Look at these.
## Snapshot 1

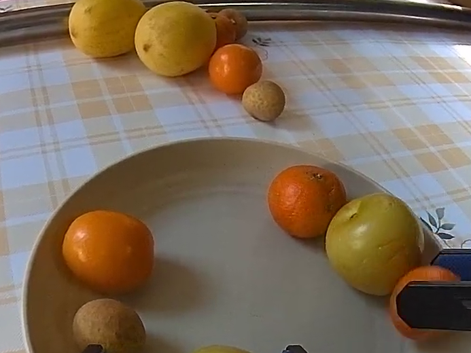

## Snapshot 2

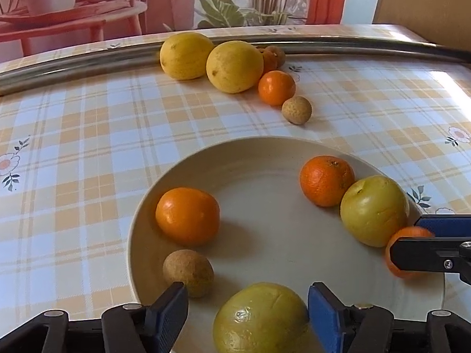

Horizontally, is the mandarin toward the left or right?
right
